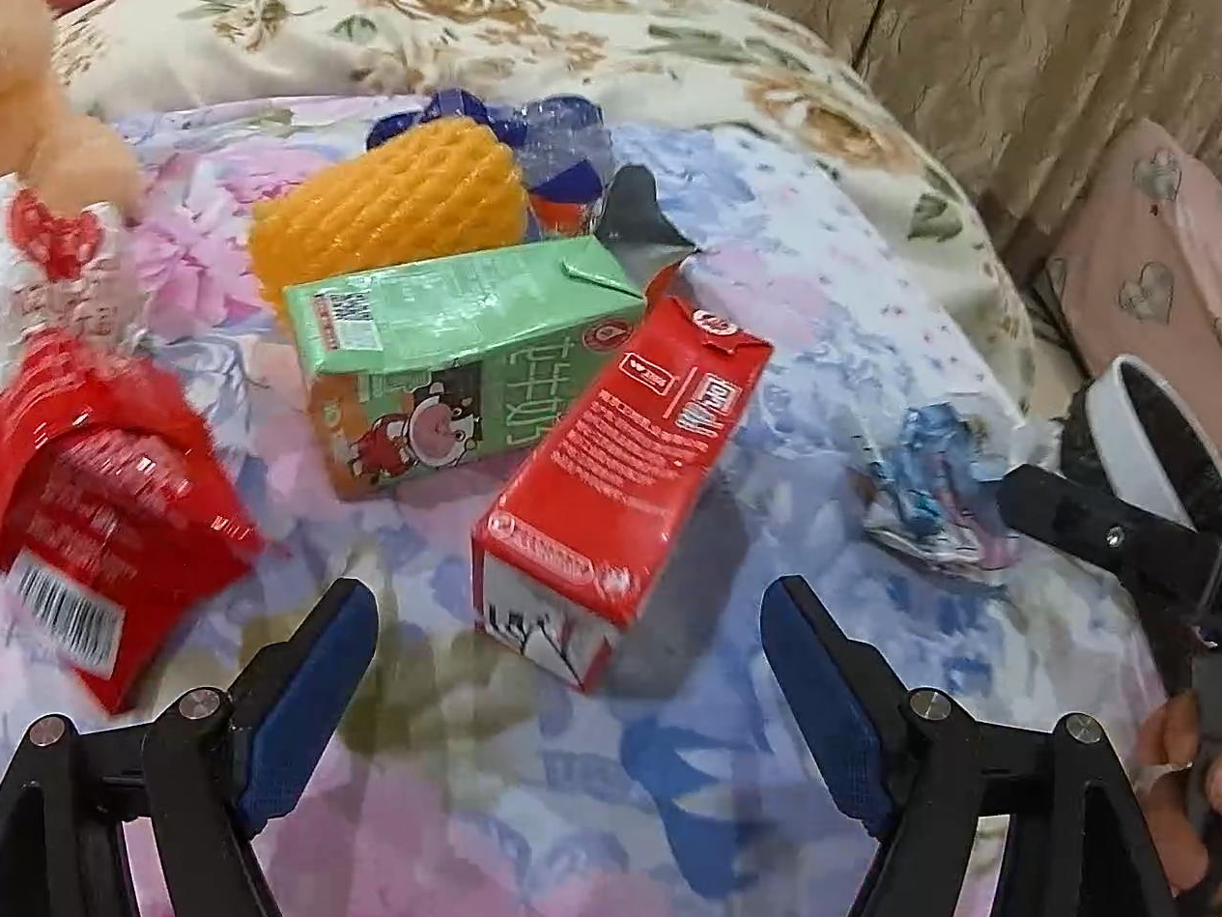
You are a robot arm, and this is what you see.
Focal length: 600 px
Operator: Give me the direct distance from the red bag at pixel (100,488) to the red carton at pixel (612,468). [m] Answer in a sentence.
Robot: The red bag at pixel (100,488) and the red carton at pixel (612,468) are 0.099 m apart.
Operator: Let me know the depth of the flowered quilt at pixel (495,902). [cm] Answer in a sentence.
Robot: Looking through the camera, the flowered quilt at pixel (495,902) is about 9.2 cm away.
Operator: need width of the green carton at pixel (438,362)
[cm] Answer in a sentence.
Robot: A gripper closing on the green carton at pixel (438,362) needs an opening of about 5.3 cm.
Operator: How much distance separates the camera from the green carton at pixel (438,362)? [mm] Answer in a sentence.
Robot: The distance from the camera to the green carton at pixel (438,362) is 126 mm.
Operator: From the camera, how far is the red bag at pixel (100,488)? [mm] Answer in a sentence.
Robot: Along the camera's viewing axis, the red bag at pixel (100,488) is 86 mm out.
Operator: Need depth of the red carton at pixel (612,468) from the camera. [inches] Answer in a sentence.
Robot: The distance between the lens and the red carton at pixel (612,468) is 4.4 in.
